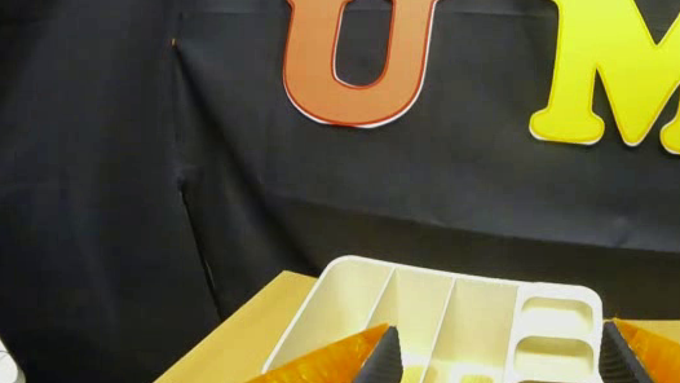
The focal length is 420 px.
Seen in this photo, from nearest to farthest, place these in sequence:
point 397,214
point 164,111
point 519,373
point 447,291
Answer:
point 519,373 → point 447,291 → point 397,214 → point 164,111

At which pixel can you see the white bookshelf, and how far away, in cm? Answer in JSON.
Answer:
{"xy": [462, 360], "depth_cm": 50.3}

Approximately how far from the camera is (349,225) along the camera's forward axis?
2.338ft

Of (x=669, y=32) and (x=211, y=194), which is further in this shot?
(x=211, y=194)

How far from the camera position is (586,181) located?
19.26 inches

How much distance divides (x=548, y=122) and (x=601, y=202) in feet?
0.508

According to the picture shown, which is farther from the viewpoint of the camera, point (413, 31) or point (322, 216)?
point (322, 216)

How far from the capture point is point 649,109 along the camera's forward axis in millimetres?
407

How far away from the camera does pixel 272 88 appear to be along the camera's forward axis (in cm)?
68.8

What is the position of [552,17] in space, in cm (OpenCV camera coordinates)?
(26.3, -26.4, 44.0)

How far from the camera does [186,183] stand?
0.843 m

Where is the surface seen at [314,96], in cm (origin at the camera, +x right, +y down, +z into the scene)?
(-4.8, -17.0, 65.5)

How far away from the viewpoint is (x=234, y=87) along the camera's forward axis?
2.379 feet

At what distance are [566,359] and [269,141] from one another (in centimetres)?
59.6

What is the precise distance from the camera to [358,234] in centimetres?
71.2

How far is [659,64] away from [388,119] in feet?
1.320

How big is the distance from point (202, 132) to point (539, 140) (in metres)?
0.632

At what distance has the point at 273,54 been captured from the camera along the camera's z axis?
2.196 feet
